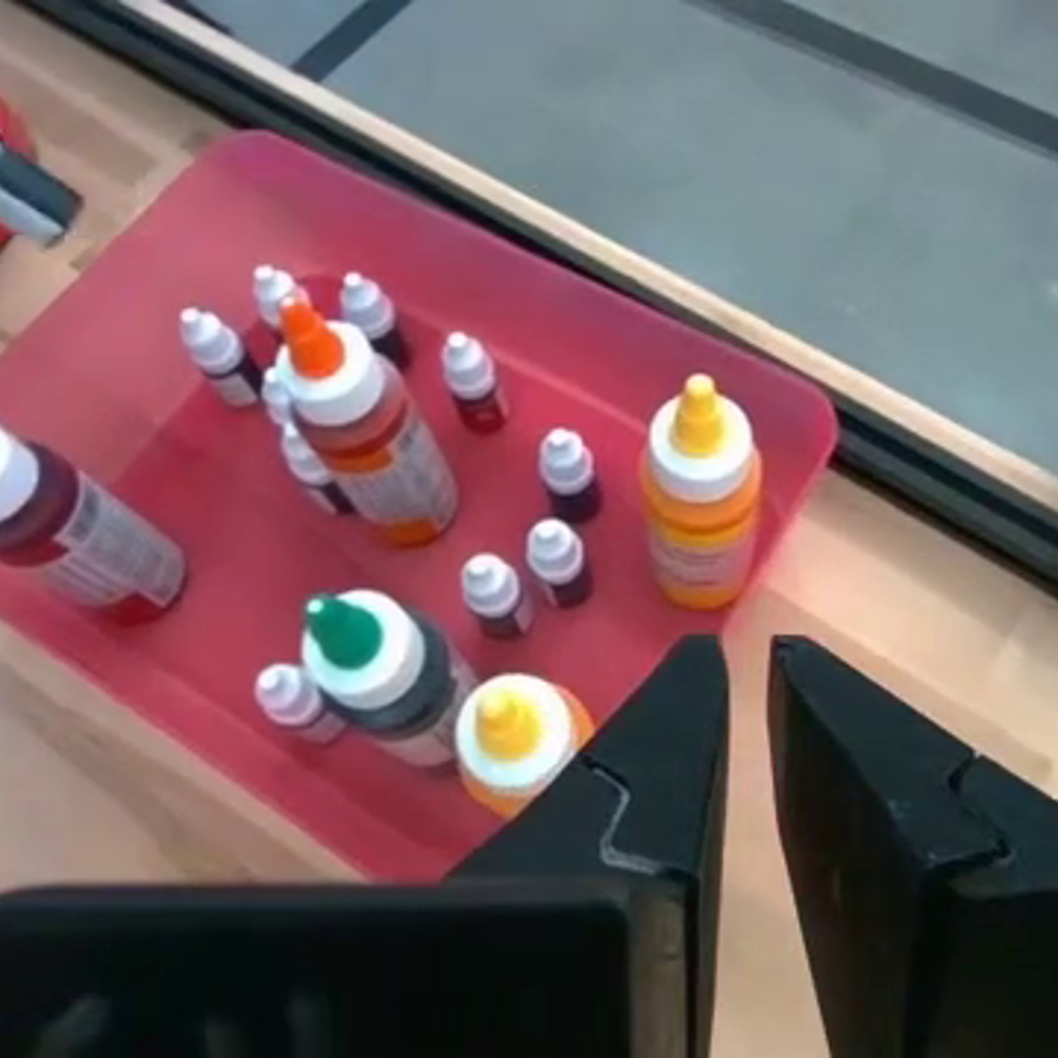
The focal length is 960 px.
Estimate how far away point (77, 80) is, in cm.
45.8
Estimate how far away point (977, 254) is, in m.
1.466
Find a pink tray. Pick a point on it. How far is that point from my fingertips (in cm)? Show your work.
Where the fingertips would meet: at (764, 688), depth ≈ 10.9 cm
Pink tray: at (92, 383), depth ≈ 34.3 cm
Ahead = object depth − fingertip depth = 34.3 − 10.9 = 23.4 cm
Right of the fingertips ≈ -21.9 cm
Down from the fingertips ≈ -6.9 cm
Distance = √(ahead² + right² + down²) = √(23.4² + (-21.9)² + (-6.9)²) = 32.8 cm
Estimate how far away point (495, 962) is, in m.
0.036
